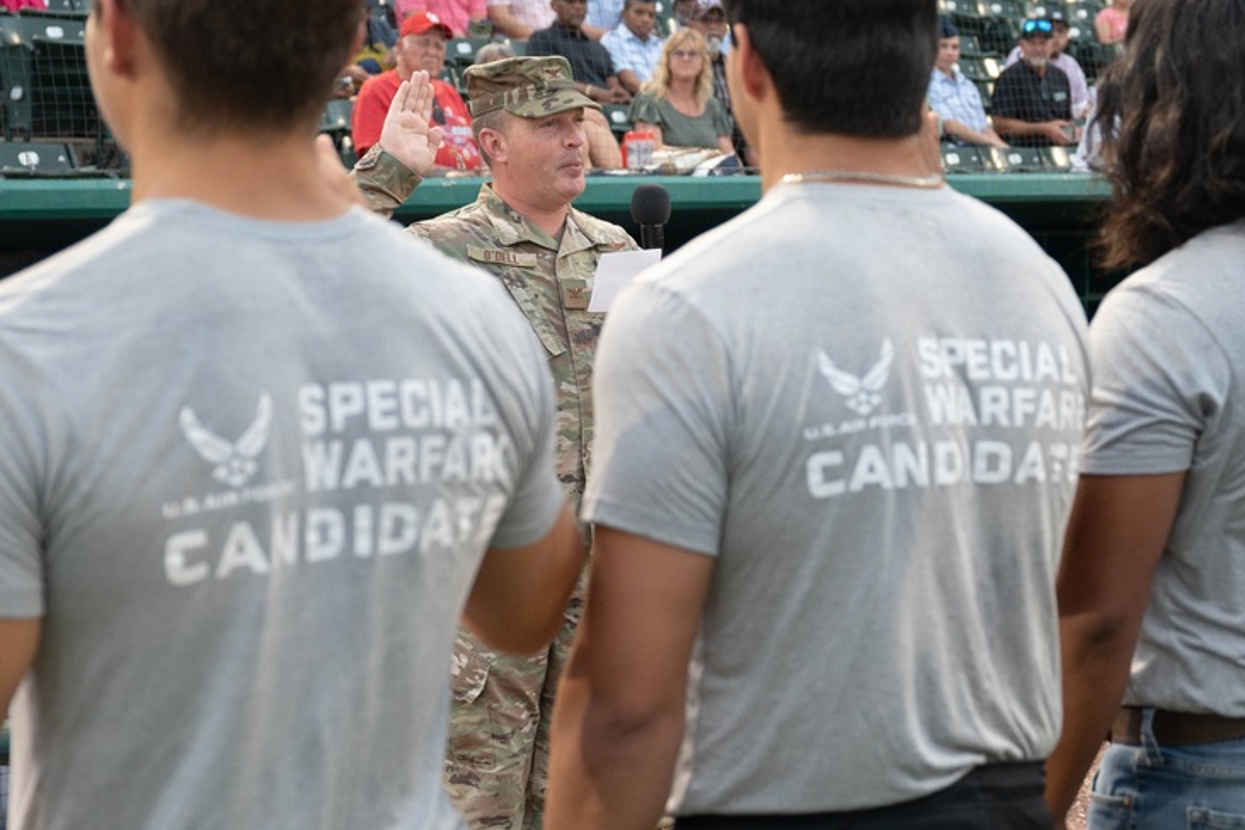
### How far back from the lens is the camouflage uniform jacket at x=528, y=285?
4.399m.

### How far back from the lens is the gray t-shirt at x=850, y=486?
2.409m.

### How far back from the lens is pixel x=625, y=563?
2.402m.

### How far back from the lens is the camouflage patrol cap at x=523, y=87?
4.606m.

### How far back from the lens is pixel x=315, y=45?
2.281m.

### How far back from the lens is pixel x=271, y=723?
2.223m.

